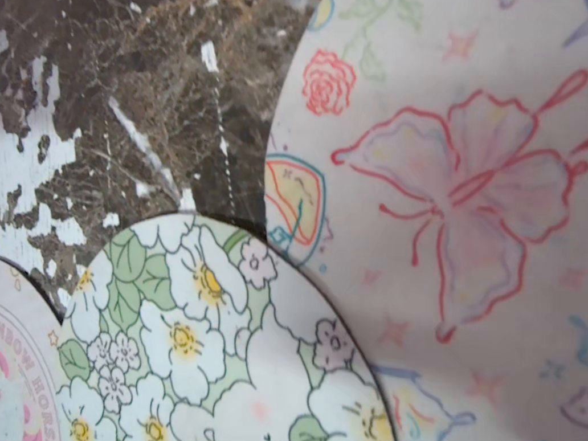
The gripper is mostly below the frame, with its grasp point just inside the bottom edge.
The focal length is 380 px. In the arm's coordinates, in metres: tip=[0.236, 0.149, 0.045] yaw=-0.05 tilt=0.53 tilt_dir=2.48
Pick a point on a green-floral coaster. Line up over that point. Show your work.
Green-floral coaster: at (229, 378)
Spot straight below the gripper: (370, 368)
Offset right in the picture: about -0.058 m
Offset up in the picture: about -0.019 m
Picture right, in the arm's axes = (cos(yaw), sin(yaw)) = (cos(-0.05), sin(-0.05)) = (0.999, -0.050)
Picture up, in the arm's axes = (-sin(yaw), cos(yaw)) = (0.050, 0.999)
Move = offset right * picture right + offset up * picture up = -0.058 * (0.999, -0.050) + (-0.019) * (0.050, 0.999) = (-0.059, -0.016) m
Target = tip + move = (0.236, 0.149) + (-0.059, -0.016) = (0.177, 0.133) m
Distance to move = sqrt((-0.059)^2 + (-0.016)^2) = 0.061 m
Lined up already (within 0.02 m)? 0.061 >= 0.02, so no
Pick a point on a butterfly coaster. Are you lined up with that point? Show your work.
Butterfly coaster: at (507, 182)
Spot straight below the gripper: (370, 368)
Offset right in the picture: about 0.035 m
Offset up in the picture: about 0.058 m
Picture right, in the arm's axes = (cos(yaw), sin(yaw)) = (cos(-0.05), sin(-0.05)) = (0.999, -0.050)
Picture up, in the arm's axes = (-sin(yaw), cos(yaw)) = (0.050, 0.999)
Move = offset right * picture right + offset up * picture up = 0.035 * (0.999, -0.050) + 0.058 * (0.050, 0.999) = (0.038, 0.056) m
Target = tip + move = (0.236, 0.149) + (0.038, 0.056) = (0.274, 0.205) m
Distance to move = sqrt(0.038^2 + 0.056^2) = 0.068 m
Lined up (within 0.02 m)? 0.068 >= 0.02, so no
